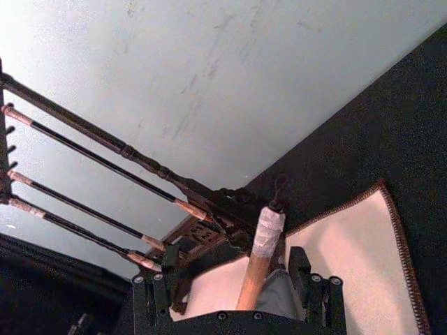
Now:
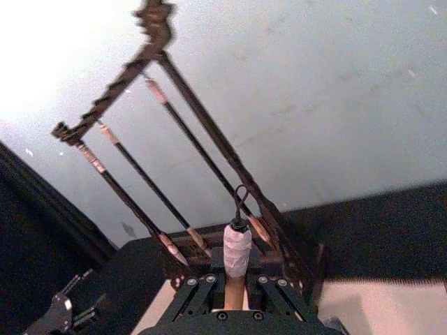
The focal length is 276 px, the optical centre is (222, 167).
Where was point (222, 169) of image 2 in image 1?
[173, 167]
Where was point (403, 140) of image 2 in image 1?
[309, 63]
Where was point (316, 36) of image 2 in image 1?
out of view
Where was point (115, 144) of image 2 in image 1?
[31, 184]
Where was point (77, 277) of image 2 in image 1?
[74, 327]
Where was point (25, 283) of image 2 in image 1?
out of view
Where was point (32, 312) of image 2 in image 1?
out of view
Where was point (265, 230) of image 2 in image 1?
[198, 209]
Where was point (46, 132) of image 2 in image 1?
hidden
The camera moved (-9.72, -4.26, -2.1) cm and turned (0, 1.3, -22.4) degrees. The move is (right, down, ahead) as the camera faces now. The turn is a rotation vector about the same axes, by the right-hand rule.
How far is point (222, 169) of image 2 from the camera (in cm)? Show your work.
In image 1: (173, 167)
Lens distortion: small
With the camera's turn undone = (173, 167) rotated by (0, -1.3, 22.4) degrees = (170, 147)
Disparity in x = 170 - 222 = -52 px
Pixels from centre = 170 - 222 = -52 px
Depth = (focal length · move right - pixels from centre · move ahead) / disparity = (276 · (-9.72) - (-52) · (-2.1)) / (-52) = (-2682.72 - 109.2) / (-52) = -2791.92 / (-52) = 53.7 cm
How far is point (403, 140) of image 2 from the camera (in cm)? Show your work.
In image 1: (309, 63)
Lens distortion: small
With the camera's turn undone = (309, 63) rotated by (0, -1.3, 22.4) degrees = (335, 103)
Disparity in x = 335 - 403 = -68 px
Pixels from centre = 335 - 222 = 113 px
Depth = (focal length · move right - pixels from centre · move ahead) / disparity = (276 · (-9.72) - 113 · (-2.1)) / (-68) = (-2682.72 - (-237.3)) / (-68) = -2445.42 / (-68) = 36.0 cm
